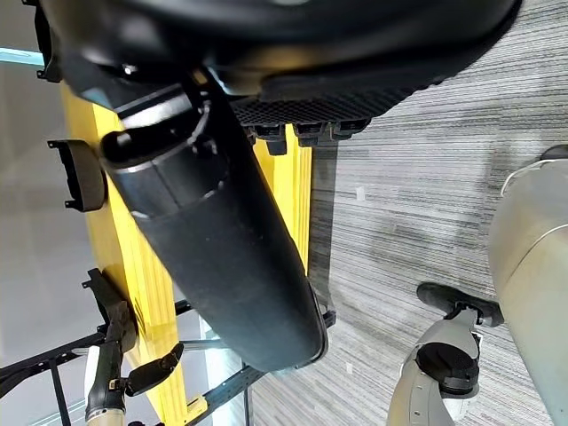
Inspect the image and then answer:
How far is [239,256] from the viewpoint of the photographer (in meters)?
0.07

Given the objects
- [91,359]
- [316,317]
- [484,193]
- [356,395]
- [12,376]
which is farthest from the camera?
[356,395]

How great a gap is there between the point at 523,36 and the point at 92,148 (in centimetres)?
84.9

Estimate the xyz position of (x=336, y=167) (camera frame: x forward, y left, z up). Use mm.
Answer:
(832, -172, 166)

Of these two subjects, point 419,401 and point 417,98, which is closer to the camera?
point 419,401

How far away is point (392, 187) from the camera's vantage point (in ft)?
2.37

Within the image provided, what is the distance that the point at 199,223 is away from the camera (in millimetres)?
68

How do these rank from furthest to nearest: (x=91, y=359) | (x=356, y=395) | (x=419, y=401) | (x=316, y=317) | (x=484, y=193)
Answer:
(x=356, y=395) > (x=484, y=193) > (x=91, y=359) > (x=419, y=401) > (x=316, y=317)

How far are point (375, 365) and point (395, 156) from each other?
66.1 cm

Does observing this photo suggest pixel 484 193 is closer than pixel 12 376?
Yes

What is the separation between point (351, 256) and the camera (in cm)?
85.6

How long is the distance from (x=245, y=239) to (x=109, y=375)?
1.632ft

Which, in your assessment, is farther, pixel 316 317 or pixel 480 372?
pixel 480 372

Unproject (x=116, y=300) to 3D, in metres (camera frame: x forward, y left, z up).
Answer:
(0.578, 0.354, -0.172)

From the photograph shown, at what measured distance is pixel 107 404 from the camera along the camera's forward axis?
396 millimetres

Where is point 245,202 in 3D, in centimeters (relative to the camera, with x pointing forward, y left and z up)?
(7.0, 1.0, 0.5)

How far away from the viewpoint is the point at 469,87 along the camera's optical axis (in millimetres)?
571

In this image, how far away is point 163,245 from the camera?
72mm

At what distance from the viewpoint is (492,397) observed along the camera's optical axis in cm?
63.5

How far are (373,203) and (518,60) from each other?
1.369 feet

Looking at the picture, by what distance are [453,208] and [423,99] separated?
0.27m

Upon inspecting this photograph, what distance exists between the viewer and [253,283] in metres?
0.08

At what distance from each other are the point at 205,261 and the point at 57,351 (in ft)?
3.63
